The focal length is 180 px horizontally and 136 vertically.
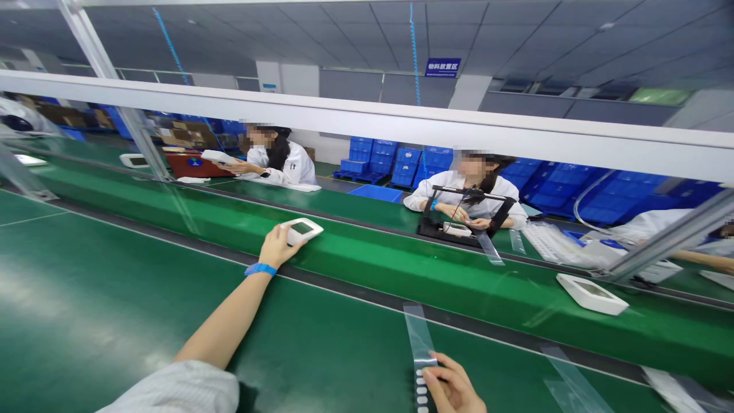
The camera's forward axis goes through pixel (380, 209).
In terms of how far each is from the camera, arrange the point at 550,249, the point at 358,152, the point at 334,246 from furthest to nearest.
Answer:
the point at 358,152 > the point at 550,249 > the point at 334,246

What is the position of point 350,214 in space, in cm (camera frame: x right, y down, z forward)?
(-18.3, 4.4, 109.2)

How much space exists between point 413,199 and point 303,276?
67.4 cm

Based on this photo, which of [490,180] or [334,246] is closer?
[334,246]

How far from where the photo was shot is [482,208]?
974 mm

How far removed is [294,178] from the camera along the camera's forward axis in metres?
1.11

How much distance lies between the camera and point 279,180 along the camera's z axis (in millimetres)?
1024

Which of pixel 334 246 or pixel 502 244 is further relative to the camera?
pixel 502 244

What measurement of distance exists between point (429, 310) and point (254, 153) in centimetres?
135.8

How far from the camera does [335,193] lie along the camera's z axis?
1.07m

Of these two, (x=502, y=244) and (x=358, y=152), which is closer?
(x=502, y=244)

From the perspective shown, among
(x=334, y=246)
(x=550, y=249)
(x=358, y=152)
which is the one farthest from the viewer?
(x=358, y=152)

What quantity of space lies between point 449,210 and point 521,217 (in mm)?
393

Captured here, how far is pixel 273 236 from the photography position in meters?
0.49

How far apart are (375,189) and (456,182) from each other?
98.0 cm

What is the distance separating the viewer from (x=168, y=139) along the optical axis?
14.643 ft

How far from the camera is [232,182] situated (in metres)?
1.14

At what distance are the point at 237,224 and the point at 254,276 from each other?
2.945 feet

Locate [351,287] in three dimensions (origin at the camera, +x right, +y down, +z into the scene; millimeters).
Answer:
(-69, 250, 431)

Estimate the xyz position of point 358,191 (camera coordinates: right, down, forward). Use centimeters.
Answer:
(-21.7, -22.1, 176.6)

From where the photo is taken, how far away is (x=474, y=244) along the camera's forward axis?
68.5 cm

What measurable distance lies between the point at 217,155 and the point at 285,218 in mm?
493

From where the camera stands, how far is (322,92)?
394.3cm
